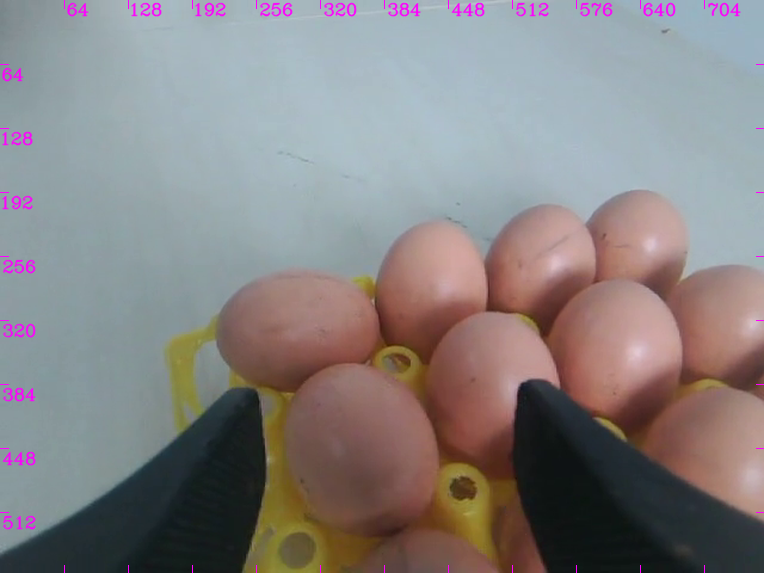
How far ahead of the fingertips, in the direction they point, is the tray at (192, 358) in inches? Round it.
4 in
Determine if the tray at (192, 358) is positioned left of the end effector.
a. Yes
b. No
a
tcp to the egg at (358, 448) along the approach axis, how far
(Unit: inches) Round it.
1 in
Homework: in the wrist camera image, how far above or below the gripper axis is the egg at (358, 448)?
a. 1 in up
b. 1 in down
b
